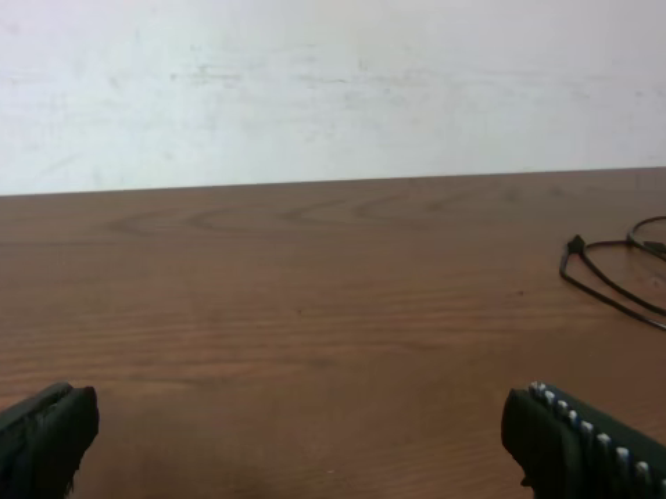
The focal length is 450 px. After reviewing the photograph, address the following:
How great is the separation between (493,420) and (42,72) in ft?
1.789

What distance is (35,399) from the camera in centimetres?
7.8

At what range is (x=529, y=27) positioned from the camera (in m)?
0.615

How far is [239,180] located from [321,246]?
0.585 ft

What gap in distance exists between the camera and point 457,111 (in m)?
0.645

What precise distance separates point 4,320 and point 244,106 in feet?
1.150

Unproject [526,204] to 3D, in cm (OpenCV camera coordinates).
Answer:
(27.0, -6.3, 64.8)

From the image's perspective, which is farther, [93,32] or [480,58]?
[480,58]

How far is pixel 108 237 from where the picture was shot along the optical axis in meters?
0.458

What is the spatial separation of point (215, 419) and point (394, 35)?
19.43 inches

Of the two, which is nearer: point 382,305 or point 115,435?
point 115,435

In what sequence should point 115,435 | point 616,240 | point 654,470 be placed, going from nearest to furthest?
1. point 654,470
2. point 115,435
3. point 616,240

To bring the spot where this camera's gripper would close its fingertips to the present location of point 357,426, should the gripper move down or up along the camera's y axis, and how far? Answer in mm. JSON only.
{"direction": "down", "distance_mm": 82}

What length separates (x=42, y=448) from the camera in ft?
0.256

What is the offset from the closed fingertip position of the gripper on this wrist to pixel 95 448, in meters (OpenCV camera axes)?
(-0.135, 0.085, 0.162)

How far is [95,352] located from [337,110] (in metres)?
0.415

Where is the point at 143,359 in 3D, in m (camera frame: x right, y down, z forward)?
(-0.139, 0.081, 0.321)

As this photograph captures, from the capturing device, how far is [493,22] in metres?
0.598

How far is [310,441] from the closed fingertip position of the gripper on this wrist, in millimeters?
205

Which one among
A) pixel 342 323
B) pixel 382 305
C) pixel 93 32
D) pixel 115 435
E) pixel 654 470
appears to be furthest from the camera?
pixel 93 32

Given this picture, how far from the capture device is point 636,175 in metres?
0.789

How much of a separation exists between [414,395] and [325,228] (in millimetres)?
249

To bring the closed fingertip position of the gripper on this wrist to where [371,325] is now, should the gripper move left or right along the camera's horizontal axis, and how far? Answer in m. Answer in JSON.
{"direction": "right", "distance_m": 0.039}

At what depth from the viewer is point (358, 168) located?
2.111 feet

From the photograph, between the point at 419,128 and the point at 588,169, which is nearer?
the point at 419,128

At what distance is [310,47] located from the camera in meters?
0.541

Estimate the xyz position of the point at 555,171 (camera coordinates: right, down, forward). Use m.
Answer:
(0.361, -0.128, 0.756)
